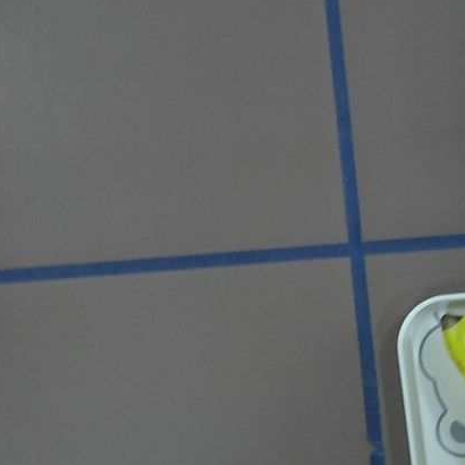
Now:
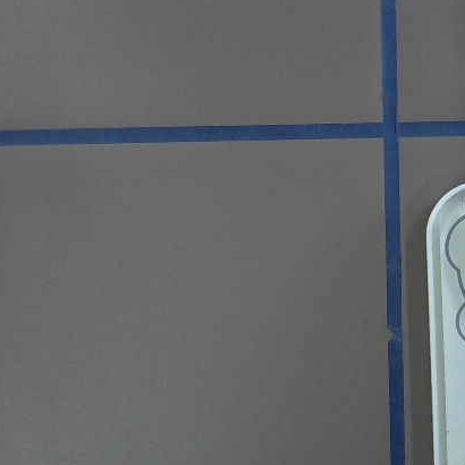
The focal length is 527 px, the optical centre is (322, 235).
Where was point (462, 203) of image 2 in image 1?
[431, 315]
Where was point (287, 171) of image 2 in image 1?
[260, 295]
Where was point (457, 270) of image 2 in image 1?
[432, 380]
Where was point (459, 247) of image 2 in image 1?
[433, 358]
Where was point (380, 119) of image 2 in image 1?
[345, 240]
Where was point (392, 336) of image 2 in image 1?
[374, 450]
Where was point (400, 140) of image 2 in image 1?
[366, 258]
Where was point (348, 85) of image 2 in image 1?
[314, 210]
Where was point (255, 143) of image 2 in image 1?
[229, 270]
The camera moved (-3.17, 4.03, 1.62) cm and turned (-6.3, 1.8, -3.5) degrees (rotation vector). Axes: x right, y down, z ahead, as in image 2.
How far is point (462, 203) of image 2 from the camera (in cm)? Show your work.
Match in image 1: (431, 315)
Lens distortion: small
Without the rotation = (431, 315) rotated by (6.3, -1.8, 3.5) degrees = (409, 262)
Shift in y = 262 - 203 = 59 px
Pixels from centre = 262 - 235 = 27 px
Depth = (focal length * move down - pixels from centre * move ahead) / shift = (527 * 4.03 - 27 * 1.62) / 59 = (2123.81 - 43.74) / 59 = 2080.07 / 59 = 35.3 cm
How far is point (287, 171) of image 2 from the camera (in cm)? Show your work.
Match in image 1: (260, 295)
Lens distortion: small
Without the rotation = (260, 295) rotated by (6.3, -1.8, 3.5) degrees = (242, 233)
Shift in y = 233 - 171 = 62 px
Pixels from centre = 233 - 235 = -2 px
Depth = (focal length * move down - pixels from centre * move ahead) / shift = (527 * 4.03 - (-2) * 1.62) / 62 = (2123.81 - (-3.24)) / 62 = 2127.05 / 62 = 34.3 cm
